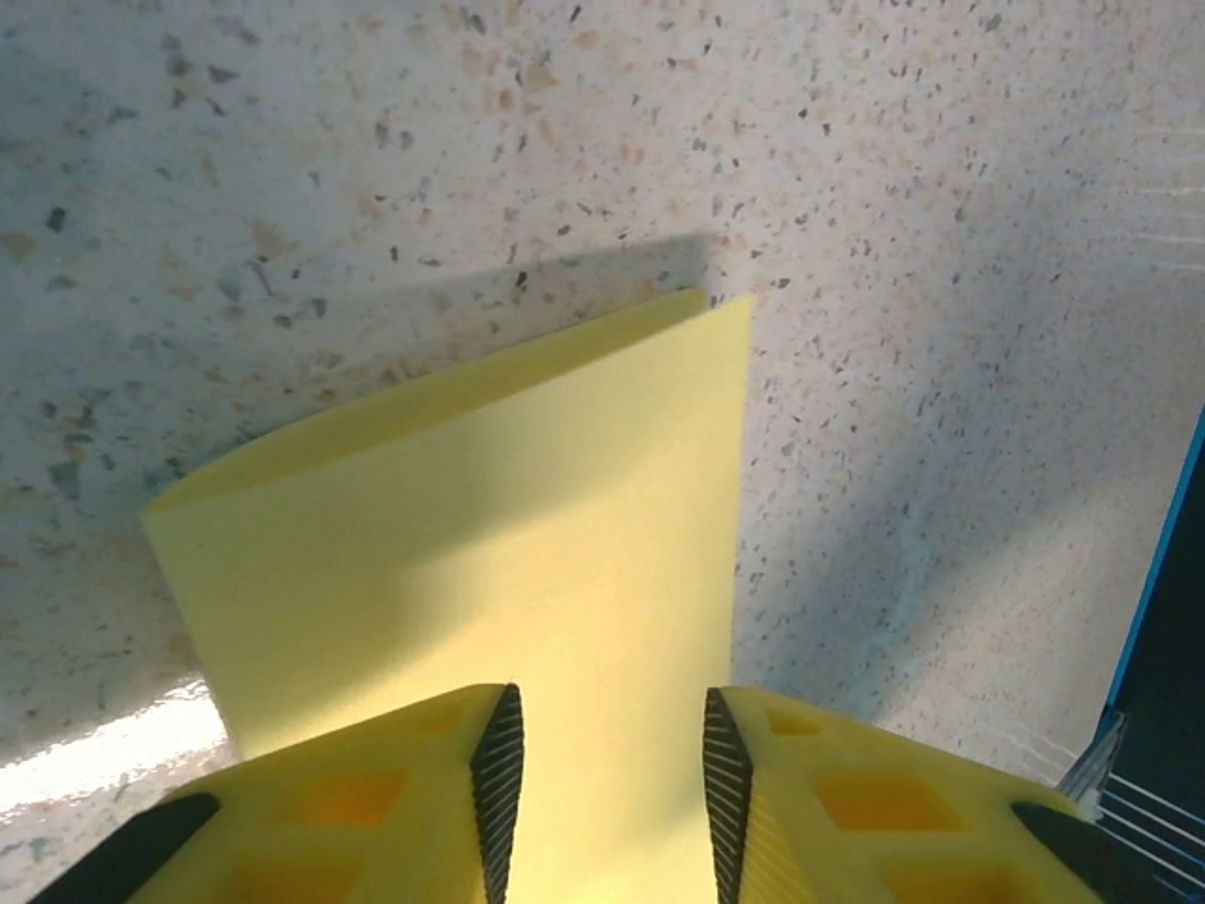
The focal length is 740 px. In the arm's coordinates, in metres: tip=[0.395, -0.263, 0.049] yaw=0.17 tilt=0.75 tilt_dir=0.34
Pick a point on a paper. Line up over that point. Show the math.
Paper: pixel (516, 516)
Where the gripper would land: (460, 603)
Error right in the image ≈ 0.011 m
Error up in the image ≈ 0.013 m
Image right, in the arm's axes = (cos(yaw), sin(yaw)) = (cos(0.17), sin(0.17)) = (0.986, 0.169)
Image up, in the arm's axes = (-sin(yaw), cos(yaw)) = (-0.169, 0.986)
Move = error right × image right + error up × image up = 0.011 × (0.986, 0.169) + 0.013 × (-0.169, 0.986) = (0.009, 0.015) m
New position = tip + move = (0.395, -0.263) + (0.009, 0.015) = (0.404, -0.248) m
Length of the move = √(0.009² + 0.015²) = 0.017 m
Lined up to begin with (within 0.02 m)? 0.017 < 0.02, so yes
